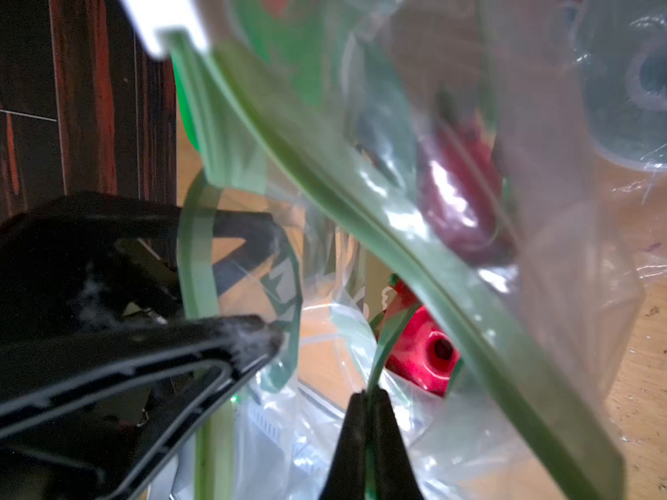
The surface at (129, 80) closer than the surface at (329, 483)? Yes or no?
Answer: no
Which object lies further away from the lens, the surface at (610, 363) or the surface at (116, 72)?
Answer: the surface at (116, 72)
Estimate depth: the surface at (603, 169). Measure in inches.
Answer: 7.3 inches
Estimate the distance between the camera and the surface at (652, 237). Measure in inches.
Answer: 6.8 inches
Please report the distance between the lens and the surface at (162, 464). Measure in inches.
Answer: 3.7 inches
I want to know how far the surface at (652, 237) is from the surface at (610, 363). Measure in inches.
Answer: 3.6 inches
